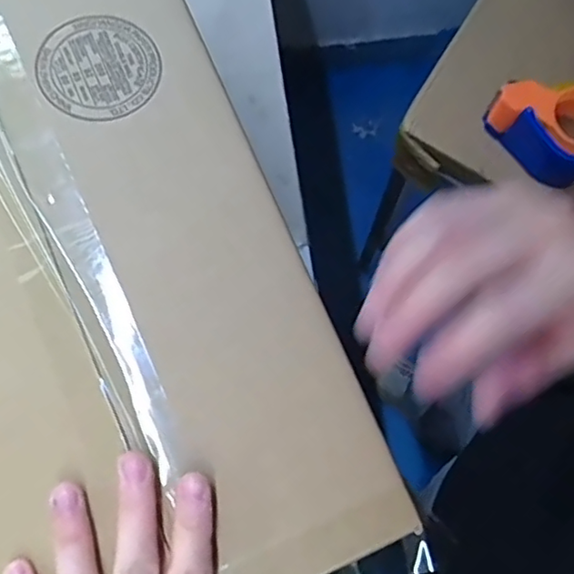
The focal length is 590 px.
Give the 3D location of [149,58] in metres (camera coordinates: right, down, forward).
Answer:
(-0.071, -0.120, 0.328)

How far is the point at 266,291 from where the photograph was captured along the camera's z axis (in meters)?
0.299

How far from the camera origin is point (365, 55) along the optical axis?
1.478 metres

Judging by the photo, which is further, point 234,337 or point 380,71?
point 380,71

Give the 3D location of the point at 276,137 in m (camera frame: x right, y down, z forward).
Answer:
(-0.011, -0.177, 0.721)

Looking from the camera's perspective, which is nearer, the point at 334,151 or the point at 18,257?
the point at 18,257

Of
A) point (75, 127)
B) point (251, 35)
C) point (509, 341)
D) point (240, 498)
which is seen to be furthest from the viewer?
point (251, 35)

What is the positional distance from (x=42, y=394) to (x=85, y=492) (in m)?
0.051

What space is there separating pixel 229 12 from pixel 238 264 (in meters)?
0.499

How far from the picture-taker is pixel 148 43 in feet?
1.082

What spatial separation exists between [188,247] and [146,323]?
4.3 centimetres

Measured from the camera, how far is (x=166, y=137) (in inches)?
12.39

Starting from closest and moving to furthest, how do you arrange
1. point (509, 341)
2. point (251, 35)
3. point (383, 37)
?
1. point (509, 341)
2. point (251, 35)
3. point (383, 37)

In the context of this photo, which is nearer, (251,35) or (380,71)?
(251,35)

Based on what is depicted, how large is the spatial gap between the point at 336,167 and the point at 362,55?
0.278 metres

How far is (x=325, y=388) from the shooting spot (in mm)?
290

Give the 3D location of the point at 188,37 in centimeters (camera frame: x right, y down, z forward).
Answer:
(-5.2, -13.4, 33.4)

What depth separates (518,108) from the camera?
2.242 feet

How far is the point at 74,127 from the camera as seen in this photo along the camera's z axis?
31.7 centimetres

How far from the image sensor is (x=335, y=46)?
1.478 m

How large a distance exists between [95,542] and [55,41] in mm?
249

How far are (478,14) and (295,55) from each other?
800 millimetres

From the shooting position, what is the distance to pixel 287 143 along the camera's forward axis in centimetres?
71.7
